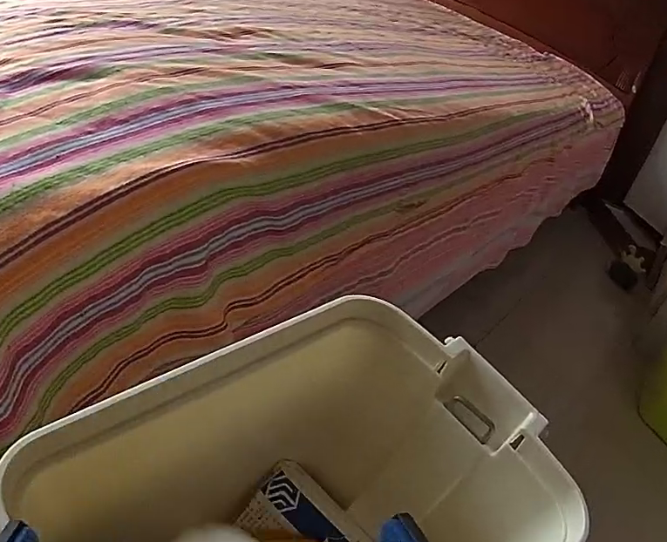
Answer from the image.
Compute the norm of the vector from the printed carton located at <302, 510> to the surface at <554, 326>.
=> The vector from the printed carton located at <302, 510> to the surface at <554, 326> has a length of 1080 millimetres.
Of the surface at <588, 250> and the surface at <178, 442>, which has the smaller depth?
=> Of the surface at <588, 250> and the surface at <178, 442>, the one in front from the camera's view is the surface at <178, 442>.
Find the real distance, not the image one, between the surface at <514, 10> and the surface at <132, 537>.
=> The direct distance between the surface at <514, 10> and the surface at <132, 537> works out to 2059 millimetres.
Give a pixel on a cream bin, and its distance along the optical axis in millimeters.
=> <498, 479>, 246 millimetres
